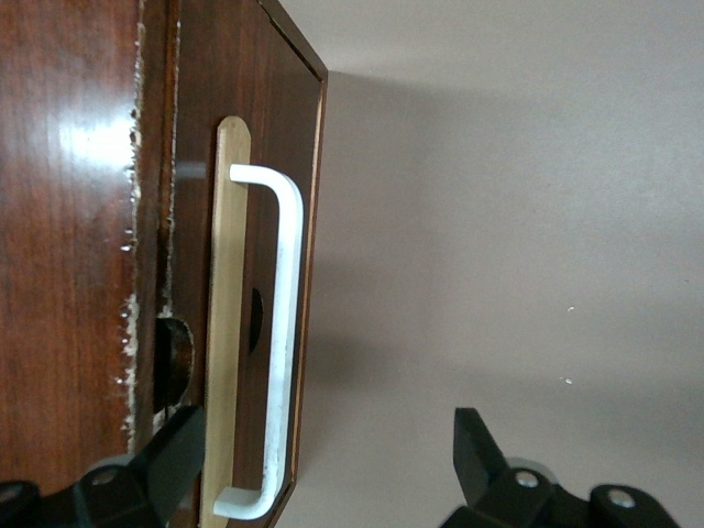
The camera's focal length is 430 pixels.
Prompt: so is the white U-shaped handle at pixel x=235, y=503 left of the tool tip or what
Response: Yes

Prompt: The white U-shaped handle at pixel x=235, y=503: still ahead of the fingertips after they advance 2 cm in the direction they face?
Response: Yes

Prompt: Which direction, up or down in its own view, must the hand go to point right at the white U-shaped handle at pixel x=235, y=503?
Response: Down

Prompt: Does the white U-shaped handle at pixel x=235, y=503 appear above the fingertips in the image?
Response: No

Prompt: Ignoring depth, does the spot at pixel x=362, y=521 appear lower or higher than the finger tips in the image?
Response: Lower

